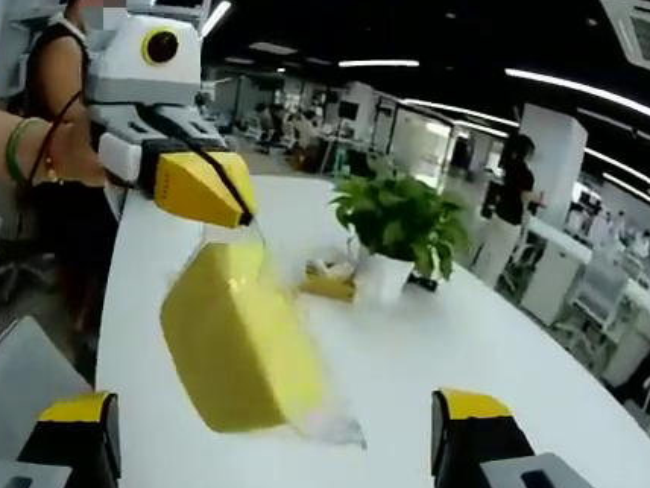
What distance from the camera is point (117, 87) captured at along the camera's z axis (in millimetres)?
151

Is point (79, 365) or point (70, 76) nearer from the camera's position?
point (70, 76)

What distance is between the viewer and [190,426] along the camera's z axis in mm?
368

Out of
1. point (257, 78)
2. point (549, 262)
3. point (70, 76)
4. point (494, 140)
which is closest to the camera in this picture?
point (70, 76)

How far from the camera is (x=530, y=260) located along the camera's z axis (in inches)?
108.75

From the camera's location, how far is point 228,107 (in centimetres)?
547.2

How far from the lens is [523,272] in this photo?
9.272ft

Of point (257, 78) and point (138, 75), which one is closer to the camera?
point (138, 75)

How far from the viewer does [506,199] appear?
270.5cm

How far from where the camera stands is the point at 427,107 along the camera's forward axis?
5471 millimetres

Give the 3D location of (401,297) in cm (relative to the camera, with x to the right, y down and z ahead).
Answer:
(21.4, 14.4, 86.2)

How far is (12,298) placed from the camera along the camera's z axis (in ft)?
3.998

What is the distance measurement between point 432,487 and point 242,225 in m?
0.469

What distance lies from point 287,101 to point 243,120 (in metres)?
0.919

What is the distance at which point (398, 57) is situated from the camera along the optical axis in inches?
178.87

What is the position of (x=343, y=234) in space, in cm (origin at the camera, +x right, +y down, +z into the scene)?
(7.1, -3.4, 120.1)

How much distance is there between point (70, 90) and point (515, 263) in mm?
3593

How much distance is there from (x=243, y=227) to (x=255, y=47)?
20.565ft

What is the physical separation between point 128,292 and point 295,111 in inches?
227.29

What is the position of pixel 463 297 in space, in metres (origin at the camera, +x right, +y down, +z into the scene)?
(0.452, 0.164, 0.956)

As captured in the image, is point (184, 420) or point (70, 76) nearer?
point (184, 420)

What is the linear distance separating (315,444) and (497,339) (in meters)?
0.612

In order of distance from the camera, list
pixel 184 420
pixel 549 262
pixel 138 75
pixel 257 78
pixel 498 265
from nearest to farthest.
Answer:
pixel 138 75 < pixel 184 420 < pixel 549 262 < pixel 498 265 < pixel 257 78
